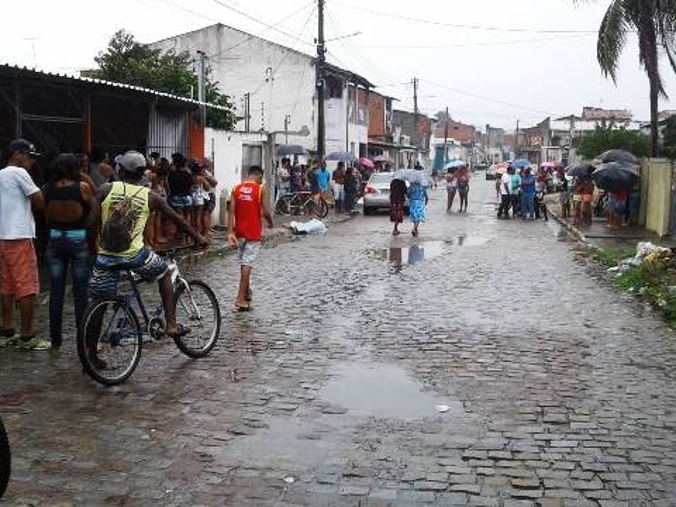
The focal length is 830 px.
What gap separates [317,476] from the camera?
4.86 metres

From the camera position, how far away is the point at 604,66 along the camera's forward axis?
23958 mm

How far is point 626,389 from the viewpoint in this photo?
680cm

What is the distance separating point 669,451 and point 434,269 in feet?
30.1

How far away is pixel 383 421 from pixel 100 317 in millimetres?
2403

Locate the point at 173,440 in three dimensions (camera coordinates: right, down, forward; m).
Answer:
(-1.07, 1.22, 5.48)

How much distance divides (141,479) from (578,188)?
22447 mm

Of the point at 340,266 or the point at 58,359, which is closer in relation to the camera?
the point at 58,359

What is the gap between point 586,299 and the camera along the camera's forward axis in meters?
11.5

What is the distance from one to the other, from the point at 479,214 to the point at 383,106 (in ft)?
122

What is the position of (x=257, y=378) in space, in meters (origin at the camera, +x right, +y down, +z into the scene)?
(-0.68, 1.05, 7.05)

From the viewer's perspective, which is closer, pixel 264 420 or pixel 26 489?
pixel 26 489

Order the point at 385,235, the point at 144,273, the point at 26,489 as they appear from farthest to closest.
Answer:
the point at 385,235, the point at 144,273, the point at 26,489

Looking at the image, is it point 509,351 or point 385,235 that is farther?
point 385,235

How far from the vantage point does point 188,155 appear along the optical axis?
20.0 metres

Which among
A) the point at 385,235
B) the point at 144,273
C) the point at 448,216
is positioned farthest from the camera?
the point at 448,216

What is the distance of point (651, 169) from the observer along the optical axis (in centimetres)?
2248

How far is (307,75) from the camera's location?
1727 inches

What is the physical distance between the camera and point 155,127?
18.3 meters

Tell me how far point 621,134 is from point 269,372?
32415 millimetres

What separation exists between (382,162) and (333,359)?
45171mm

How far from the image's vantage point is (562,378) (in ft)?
23.4

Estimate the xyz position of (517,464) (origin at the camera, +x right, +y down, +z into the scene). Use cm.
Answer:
(110, 129, 506)
